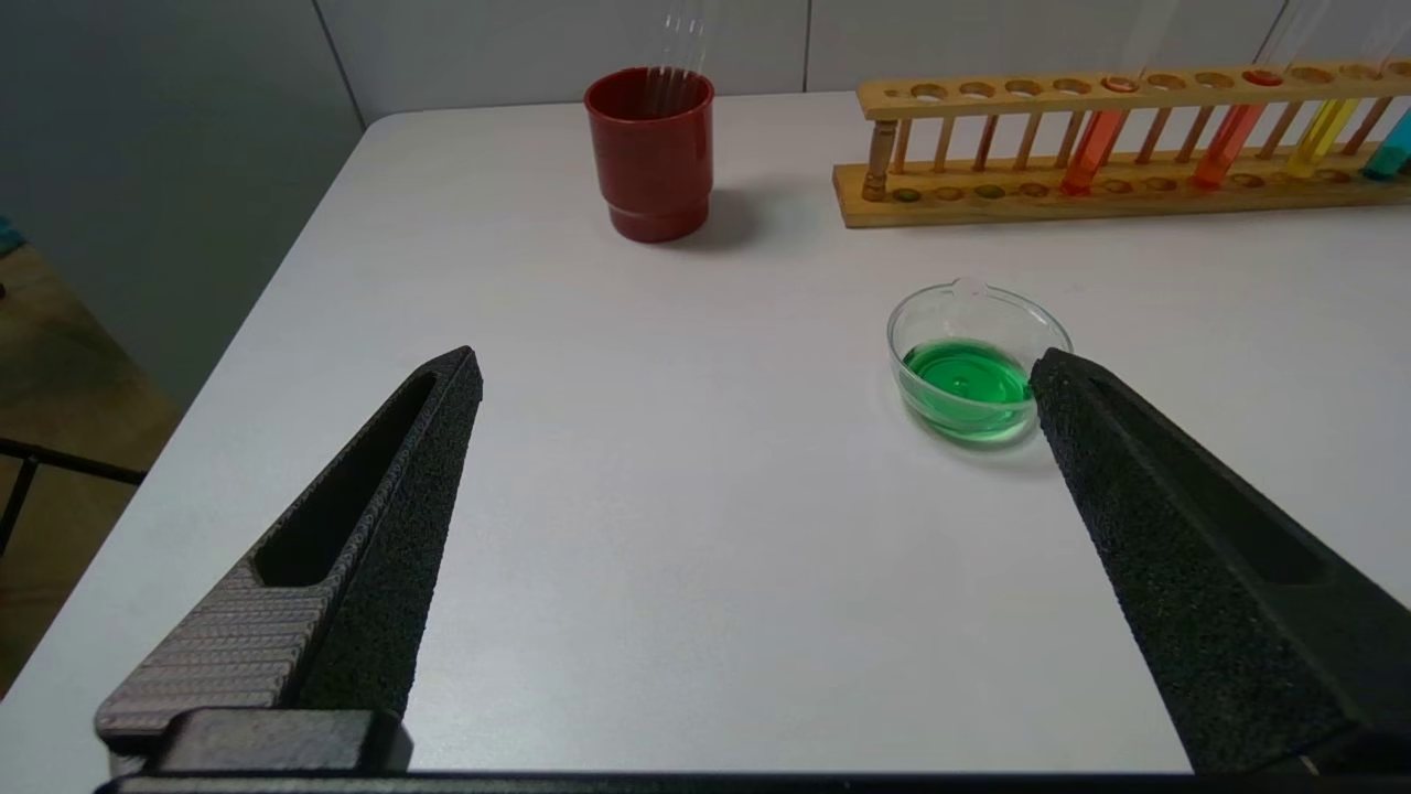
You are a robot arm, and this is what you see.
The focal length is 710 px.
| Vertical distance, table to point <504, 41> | 5.4 centimeters |
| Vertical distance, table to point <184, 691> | 22.2 centimeters |
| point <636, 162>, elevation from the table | 6.4 centimeters |
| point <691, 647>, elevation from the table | 0.0 centimeters |
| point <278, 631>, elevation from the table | 22.0 centimeters |
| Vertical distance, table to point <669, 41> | 4.7 centimeters |
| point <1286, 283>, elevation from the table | 0.0 centimeters |
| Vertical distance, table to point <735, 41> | 4.4 centimeters |
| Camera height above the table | 28.6 centimeters |
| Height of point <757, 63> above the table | 2.4 centimeters |
